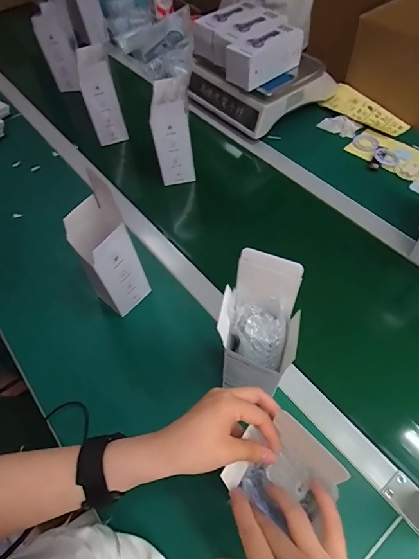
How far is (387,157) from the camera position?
792mm

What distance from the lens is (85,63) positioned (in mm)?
730

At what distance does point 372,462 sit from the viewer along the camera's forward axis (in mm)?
492

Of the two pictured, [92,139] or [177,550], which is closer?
[177,550]

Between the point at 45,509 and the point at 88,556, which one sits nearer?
the point at 45,509

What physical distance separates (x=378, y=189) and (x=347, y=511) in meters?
0.616

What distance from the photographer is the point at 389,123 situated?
33.92 inches

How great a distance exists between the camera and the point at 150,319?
810mm

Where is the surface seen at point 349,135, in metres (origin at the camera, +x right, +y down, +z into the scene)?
(0.334, -0.343, 0.849)

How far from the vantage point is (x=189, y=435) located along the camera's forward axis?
1.011 ft

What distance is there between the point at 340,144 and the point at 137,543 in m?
0.852

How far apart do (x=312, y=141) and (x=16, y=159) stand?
721 millimetres

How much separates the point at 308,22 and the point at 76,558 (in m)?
1.353

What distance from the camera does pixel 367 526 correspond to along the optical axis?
450 mm

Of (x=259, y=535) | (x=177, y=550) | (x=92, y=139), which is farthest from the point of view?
(x=92, y=139)

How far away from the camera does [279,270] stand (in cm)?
38.0

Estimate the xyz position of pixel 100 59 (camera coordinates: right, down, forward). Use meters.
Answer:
(-0.225, -0.455, 0.738)

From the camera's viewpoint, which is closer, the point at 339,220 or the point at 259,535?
the point at 259,535

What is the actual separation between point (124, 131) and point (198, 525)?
2.665 ft

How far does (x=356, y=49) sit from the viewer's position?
2.723ft

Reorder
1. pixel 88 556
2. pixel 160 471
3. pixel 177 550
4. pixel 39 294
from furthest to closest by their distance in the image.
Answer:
pixel 39 294
pixel 177 550
pixel 88 556
pixel 160 471

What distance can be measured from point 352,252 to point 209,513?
535mm

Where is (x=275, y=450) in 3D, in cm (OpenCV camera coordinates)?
(6.0, 15.5, 32.4)
